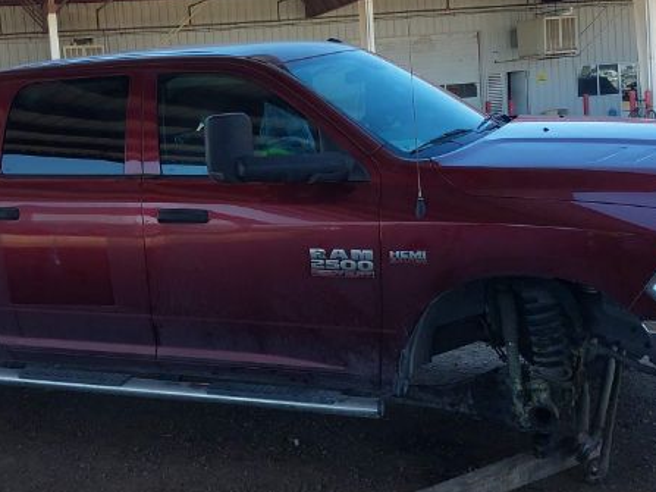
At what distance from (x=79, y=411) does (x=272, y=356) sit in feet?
5.21

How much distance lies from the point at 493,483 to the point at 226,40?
23.5 m

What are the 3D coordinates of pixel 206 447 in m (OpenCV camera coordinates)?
(-0.61, 1.00, 4.30)

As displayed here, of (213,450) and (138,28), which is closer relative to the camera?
(213,450)

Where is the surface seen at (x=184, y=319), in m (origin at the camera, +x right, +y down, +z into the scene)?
(-0.66, 0.33, 3.87)

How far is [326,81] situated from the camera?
3925 millimetres

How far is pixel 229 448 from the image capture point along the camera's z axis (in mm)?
4288

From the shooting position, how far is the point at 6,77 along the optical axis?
420 centimetres

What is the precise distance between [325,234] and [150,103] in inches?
42.8

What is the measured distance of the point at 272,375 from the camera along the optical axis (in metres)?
3.86

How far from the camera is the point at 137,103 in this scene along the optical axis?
3.94 metres

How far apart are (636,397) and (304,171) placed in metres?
2.48

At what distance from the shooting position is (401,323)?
3570mm

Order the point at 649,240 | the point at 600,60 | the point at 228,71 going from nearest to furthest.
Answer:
the point at 649,240 < the point at 228,71 < the point at 600,60

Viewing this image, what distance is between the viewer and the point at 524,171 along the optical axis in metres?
3.38

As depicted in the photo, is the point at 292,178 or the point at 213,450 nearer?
the point at 292,178

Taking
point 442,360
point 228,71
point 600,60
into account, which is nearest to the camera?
point 228,71

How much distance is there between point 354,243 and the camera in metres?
3.54

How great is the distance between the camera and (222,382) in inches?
154

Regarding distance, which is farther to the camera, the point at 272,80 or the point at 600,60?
the point at 600,60

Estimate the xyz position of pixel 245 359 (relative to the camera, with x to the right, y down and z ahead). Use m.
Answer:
(-0.37, 0.50, 3.85)

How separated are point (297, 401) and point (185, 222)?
904 mm

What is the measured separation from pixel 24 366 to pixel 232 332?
4.08 ft
